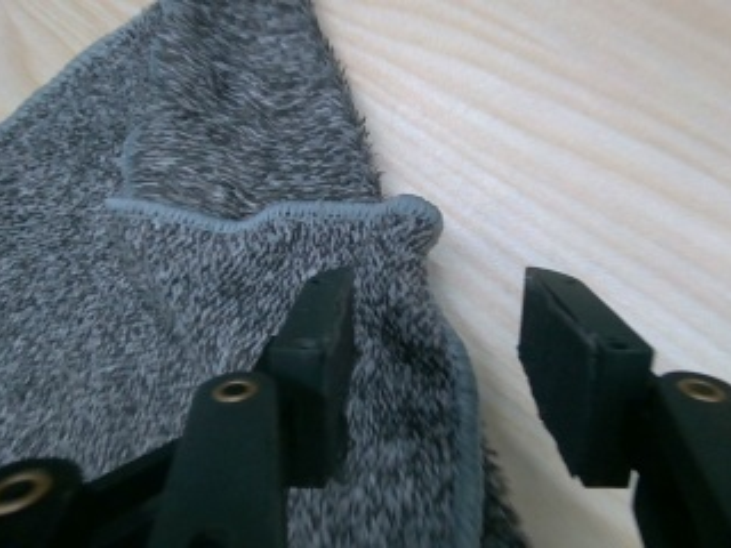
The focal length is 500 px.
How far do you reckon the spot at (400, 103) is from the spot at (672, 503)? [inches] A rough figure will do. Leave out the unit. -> 5
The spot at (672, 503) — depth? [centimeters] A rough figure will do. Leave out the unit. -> 6
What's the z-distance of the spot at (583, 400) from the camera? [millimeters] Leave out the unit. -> 72
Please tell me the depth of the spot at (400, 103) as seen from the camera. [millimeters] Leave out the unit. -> 165
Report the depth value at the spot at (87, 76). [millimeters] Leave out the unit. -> 181
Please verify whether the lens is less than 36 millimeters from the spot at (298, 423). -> No.
